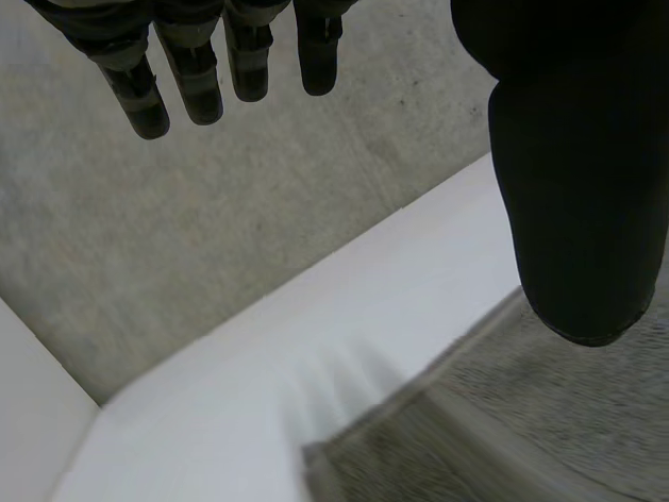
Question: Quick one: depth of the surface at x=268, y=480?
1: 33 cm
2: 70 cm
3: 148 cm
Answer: 1

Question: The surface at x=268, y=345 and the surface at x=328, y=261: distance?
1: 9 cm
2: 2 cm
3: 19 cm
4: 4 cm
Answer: 3

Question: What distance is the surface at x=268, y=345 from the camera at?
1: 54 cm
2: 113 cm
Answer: 1

